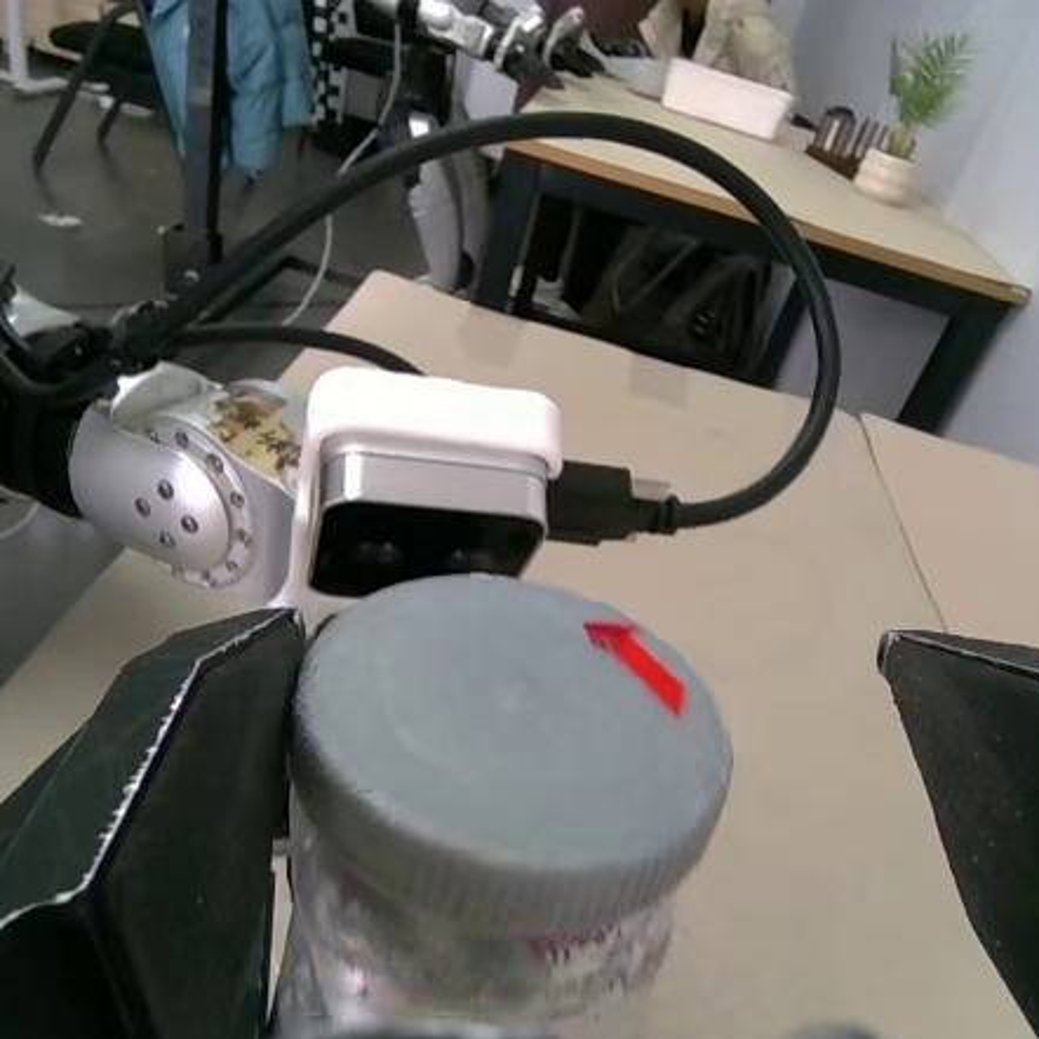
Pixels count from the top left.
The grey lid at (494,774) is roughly 42 mm across.
